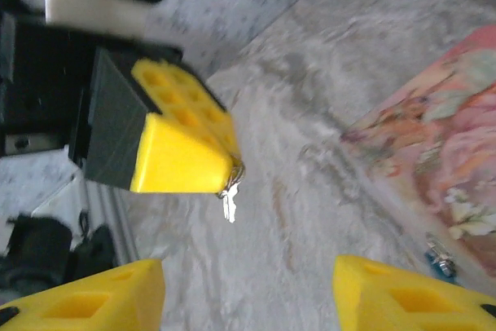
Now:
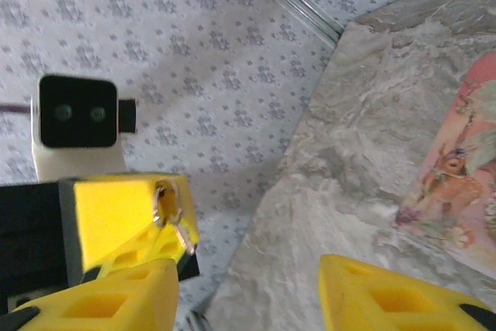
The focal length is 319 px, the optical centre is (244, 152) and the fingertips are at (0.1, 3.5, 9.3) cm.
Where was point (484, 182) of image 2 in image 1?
[431, 132]
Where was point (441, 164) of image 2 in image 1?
[404, 104]
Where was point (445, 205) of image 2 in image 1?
[389, 139]
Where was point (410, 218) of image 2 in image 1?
[354, 139]
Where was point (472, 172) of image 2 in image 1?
[427, 121]
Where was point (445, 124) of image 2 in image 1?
[424, 72]
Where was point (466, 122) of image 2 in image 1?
[444, 77]
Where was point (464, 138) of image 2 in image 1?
[436, 90]
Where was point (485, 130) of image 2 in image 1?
[456, 90]
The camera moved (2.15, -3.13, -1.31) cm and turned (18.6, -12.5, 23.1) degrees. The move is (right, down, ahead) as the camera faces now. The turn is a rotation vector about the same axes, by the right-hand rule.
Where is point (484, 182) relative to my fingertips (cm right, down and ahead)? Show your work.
Same point in image 1: (431, 132)
Lens distortion: small
Corrected for the turn = (431, 132) rotated by (-18.6, 12.5, -23.1) degrees = (530, 139)
Disparity in x = 530 − 484 = 46 px
Pixels from centre = 530 − 244 = 286 px
Depth = (focal length × move right − pixels from centre × move ahead) / disparity = (319 × 2.15 − 286 × (-1.31)) / 46 = (685.85 − (-374.66)) / 46 = 1060.51 / 46 = 23.1 cm
Right of the camera ≈ 17.6 cm
Down from the camera ≈ 2.2 cm
From the fingertips = (right, down, depth) − fingertips = (17.6, 2.2, 23.1) − (0.1, 3.5, 9.3) = (17.5, -1.3, 13.8) cm
If I closed now, would that point be between the fingertips? no
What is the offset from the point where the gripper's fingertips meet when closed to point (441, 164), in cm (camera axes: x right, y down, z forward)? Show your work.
Same point in image 1: (404, 104)
Lens distortion: small
Corrected for the turn = (404, 104) rotated by (-18.6, 12.5, -23.1) degrees = (479, 126)
Disparity in x = 479 − 441 = 38 px
Pixels from centre = 479 − 244 = 235 px
Depth = (focal length × move right − pixels from centre × move ahead) / disparity = (319 × 2.15 − 235 × (-1.31)) / 38 = (685.85 − (-307.85)) / 38 = 993.7 / 38 = 26.2 cm
Right of the camera ≈ 16.4 cm
Down from the camera ≈ 1.0 cm
From the fingertips = (right, down, depth) − fingertips = (16.4, 1.0, 26.2) − (0.1, 3.5, 9.3) = (16.3, -2.5, 16.9) cm
If I closed now, would that point be between the fingertips? no
